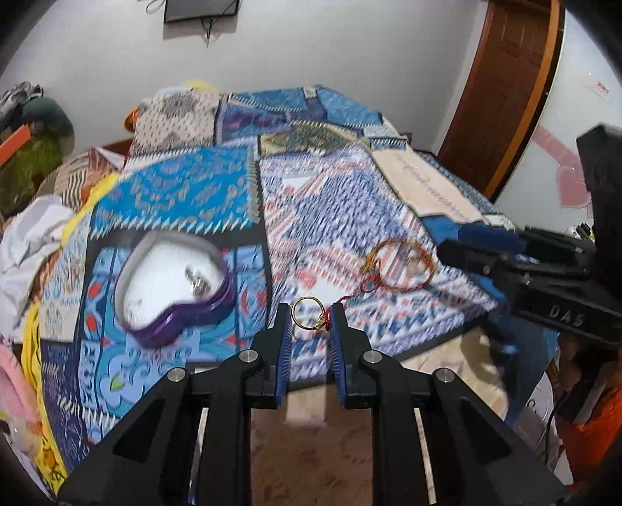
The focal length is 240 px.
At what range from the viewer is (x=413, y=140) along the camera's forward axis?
6.108 ft

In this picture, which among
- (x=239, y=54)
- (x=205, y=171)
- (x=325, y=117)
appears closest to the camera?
(x=205, y=171)

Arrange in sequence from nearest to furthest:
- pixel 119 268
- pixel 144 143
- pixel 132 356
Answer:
1. pixel 132 356
2. pixel 119 268
3. pixel 144 143

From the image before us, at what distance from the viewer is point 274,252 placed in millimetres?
226

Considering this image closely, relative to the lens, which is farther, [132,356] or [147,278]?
[147,278]

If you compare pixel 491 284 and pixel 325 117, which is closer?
pixel 491 284

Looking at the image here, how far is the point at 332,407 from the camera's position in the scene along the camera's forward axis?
105mm

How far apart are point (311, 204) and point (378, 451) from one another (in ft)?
0.802

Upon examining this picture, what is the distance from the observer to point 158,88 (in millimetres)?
912

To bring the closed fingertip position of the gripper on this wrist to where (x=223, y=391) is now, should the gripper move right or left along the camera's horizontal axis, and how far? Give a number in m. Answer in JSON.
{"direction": "left", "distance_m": 0.027}

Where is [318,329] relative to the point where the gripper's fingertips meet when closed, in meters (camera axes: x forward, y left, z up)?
(0.007, -0.004, -0.012)

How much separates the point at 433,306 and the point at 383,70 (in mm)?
1766

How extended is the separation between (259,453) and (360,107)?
0.878 meters

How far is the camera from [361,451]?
0.097m

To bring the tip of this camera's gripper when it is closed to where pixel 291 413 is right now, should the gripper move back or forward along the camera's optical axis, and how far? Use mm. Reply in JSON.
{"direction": "back", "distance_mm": 27}

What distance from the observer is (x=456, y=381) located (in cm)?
6.0

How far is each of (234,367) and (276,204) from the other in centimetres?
22.7

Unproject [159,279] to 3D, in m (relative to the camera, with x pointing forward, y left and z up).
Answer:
(0.164, 0.124, -0.023)

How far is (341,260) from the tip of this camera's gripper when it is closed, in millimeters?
64

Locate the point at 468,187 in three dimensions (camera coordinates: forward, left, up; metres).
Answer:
(0.376, -0.301, 0.121)

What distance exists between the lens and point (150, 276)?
0.542 ft

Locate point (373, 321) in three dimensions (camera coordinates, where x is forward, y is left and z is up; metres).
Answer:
(0.141, -0.038, -0.044)

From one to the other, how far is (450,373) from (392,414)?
0.028 m

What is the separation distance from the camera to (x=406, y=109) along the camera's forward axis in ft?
5.175

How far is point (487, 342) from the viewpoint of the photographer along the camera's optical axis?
0.118 m

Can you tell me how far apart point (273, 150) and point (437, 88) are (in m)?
1.930
